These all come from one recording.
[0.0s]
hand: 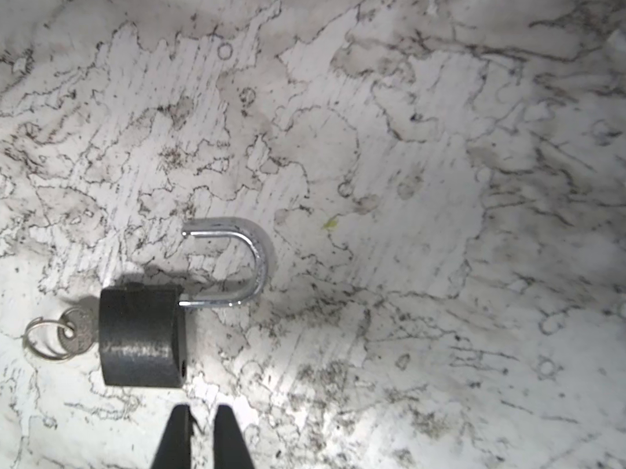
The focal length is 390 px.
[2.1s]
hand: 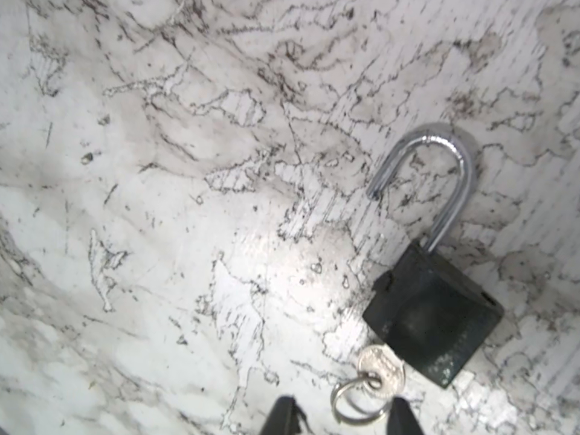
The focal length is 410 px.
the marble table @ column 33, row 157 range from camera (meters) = 0.18
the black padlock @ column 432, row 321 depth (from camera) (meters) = 0.11
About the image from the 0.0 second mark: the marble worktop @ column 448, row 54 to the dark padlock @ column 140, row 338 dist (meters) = 0.13
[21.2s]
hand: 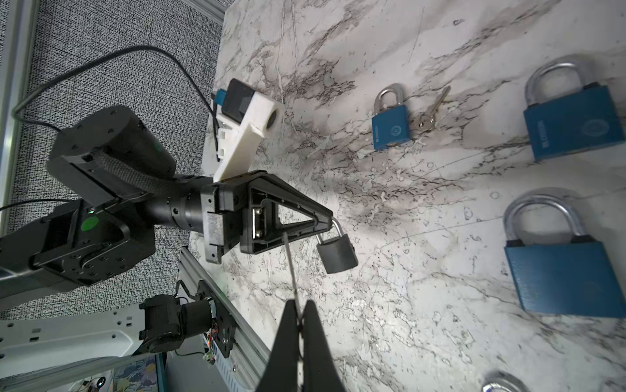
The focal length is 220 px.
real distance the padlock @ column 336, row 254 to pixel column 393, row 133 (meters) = 0.13
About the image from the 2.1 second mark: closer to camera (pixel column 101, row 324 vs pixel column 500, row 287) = pixel column 500, row 287
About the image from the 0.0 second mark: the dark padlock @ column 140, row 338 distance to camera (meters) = 0.12
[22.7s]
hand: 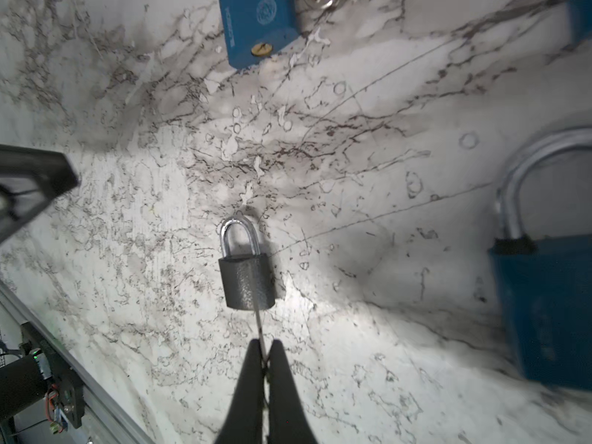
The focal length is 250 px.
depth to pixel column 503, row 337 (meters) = 0.10
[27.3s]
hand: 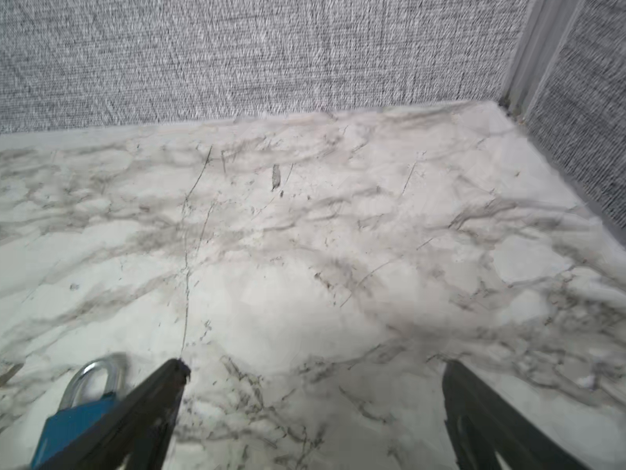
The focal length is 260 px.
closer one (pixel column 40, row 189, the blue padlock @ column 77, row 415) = blue padlock @ column 77, row 415
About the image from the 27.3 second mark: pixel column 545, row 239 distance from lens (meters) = 0.21
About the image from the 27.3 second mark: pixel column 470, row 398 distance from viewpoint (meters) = 0.08
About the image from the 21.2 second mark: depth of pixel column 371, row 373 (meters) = 0.23
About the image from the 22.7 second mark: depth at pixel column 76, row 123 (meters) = 0.22
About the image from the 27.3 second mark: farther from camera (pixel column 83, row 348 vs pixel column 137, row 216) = pixel column 137, row 216
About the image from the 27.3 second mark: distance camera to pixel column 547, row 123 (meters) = 0.35
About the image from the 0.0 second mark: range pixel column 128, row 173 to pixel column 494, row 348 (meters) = 0.13
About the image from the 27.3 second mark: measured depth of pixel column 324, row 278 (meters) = 0.21
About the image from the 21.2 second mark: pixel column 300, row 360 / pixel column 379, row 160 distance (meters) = 0.21
